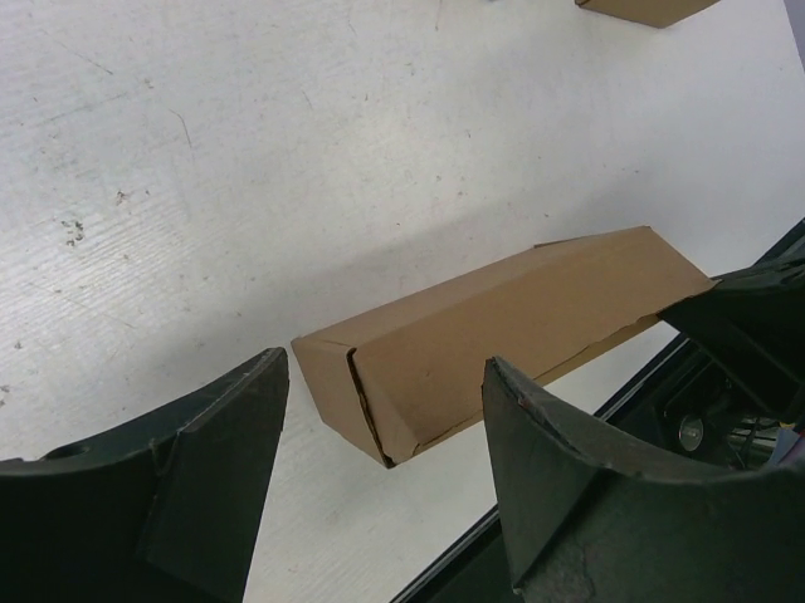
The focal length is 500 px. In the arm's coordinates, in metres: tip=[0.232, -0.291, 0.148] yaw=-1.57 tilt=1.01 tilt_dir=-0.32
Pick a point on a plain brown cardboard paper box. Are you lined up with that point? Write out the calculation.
Plain brown cardboard paper box: pixel (393, 373)
Spot straight below the gripper: (331, 356)
Gap right in the picture ≈ 0.016 m
Gap up in the picture ≈ -0.006 m
Picture right, in the arm's axes = (cos(yaw), sin(yaw)) = (cos(-1.57), sin(-1.57)) = (0.001, -1.000)
Picture up, in the arm's axes = (-sin(yaw), cos(yaw)) = (1.000, 0.001)
Move = gap right × picture right + gap up × picture up = 0.016 × (0.001, -1.000) + (-0.006) × (1.000, 0.001) = (-0.006, -0.016) m
Goal = tip + move = (0.232, -0.291) + (-0.006, -0.016) = (0.226, -0.307) m
Length of the move = √((-0.006)² + (-0.016)²) = 0.017 m
Lined up (within 0.02 m)? 0.017 < 0.02, so yes
